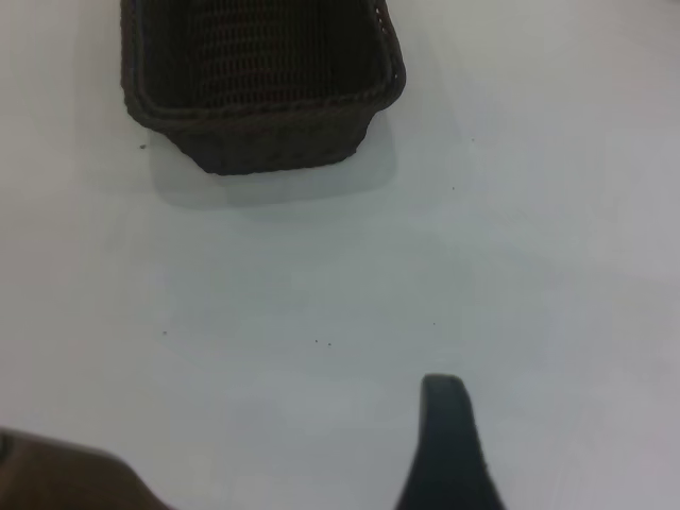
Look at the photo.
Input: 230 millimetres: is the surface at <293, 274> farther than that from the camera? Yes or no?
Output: yes
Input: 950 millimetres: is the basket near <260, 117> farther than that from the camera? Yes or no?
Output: no
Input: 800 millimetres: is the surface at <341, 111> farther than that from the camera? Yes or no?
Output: no
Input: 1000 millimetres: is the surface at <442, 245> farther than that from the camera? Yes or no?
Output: no
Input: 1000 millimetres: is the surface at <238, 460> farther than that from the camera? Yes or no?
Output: no
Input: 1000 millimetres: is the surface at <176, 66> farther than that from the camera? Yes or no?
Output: no
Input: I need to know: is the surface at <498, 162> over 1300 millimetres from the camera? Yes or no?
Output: no
